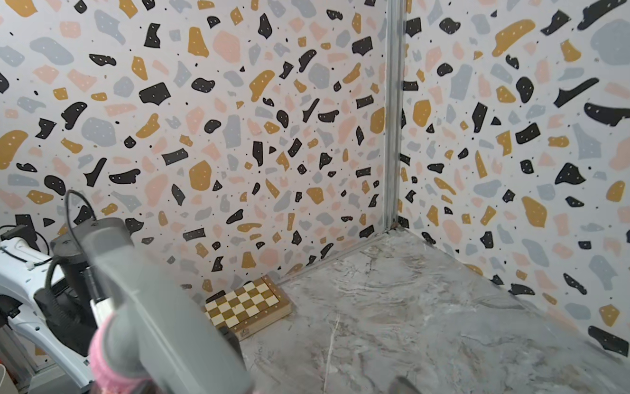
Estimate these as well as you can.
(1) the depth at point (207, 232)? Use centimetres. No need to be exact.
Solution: About 76 centimetres.
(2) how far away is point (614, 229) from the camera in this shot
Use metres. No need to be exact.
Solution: About 0.59 metres.
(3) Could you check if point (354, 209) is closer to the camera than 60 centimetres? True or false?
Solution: False.
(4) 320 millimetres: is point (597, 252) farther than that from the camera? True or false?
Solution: True.
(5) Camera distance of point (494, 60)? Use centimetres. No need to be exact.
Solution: About 68 centimetres.
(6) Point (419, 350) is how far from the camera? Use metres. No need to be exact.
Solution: About 0.64 metres.
